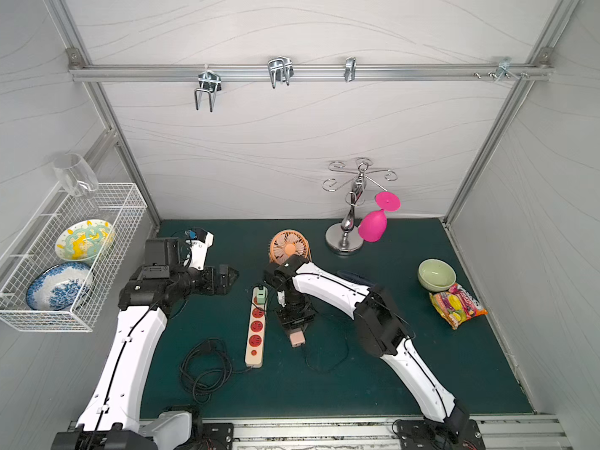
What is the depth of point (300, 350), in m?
0.903
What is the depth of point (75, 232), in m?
0.708
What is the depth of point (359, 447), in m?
0.744
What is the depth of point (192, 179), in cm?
111.4
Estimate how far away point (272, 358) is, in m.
0.890
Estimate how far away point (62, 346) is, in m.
0.743
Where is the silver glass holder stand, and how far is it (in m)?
(344, 238), 1.162 m
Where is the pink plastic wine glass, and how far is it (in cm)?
(372, 226), 99.9 cm
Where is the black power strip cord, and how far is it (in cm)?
(216, 368), 84.0 cm
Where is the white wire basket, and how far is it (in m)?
(62, 271), 0.642 m
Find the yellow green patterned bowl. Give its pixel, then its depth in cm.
(86, 241), 72.4 cm
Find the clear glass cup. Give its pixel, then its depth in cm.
(69, 168), 64.8 cm
